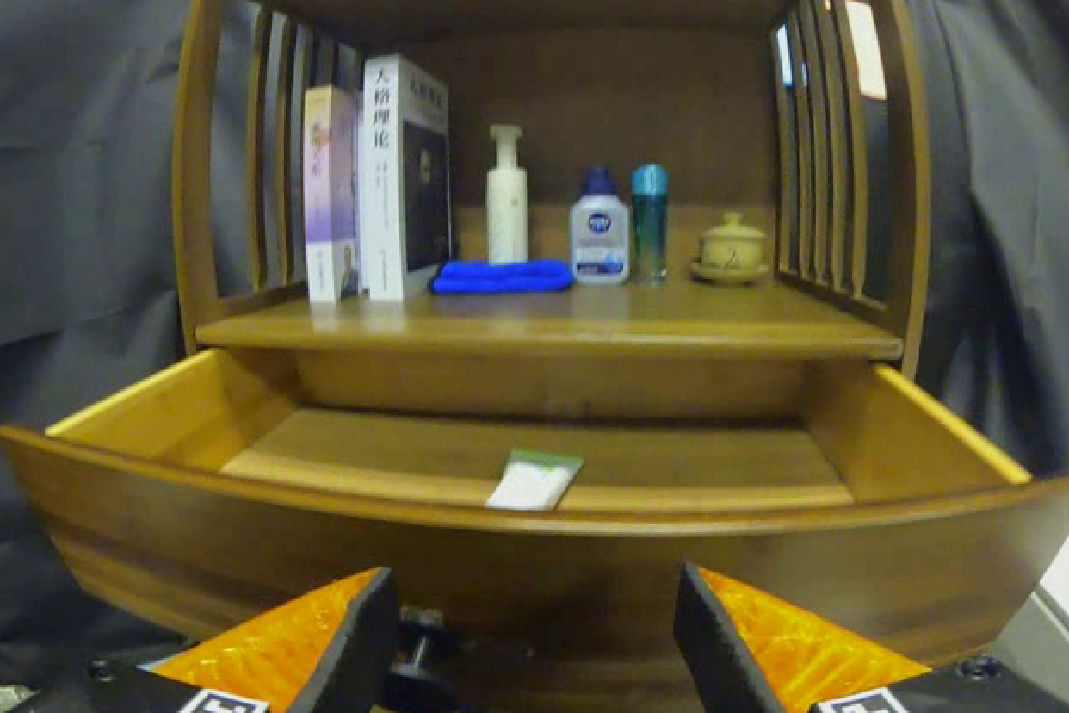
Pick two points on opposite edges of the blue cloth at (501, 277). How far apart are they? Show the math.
True size ≈ 13.4 cm
Edge pixels: (434, 277), (572, 277)
Size in the image = 572 − 434 = 138 px
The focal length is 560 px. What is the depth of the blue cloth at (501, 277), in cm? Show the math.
Distance = focal length × true size ÷ size in the image = 560 × 13.4 ÷ 138 = 54.4 cm
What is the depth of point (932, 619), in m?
0.156
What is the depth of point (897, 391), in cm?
29.5
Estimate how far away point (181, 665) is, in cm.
7.9
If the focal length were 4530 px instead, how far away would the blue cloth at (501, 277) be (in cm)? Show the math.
Distance = focal length × true size ÷ size in the image = 4530 × 13.4 ÷ 138 = 439.9 cm
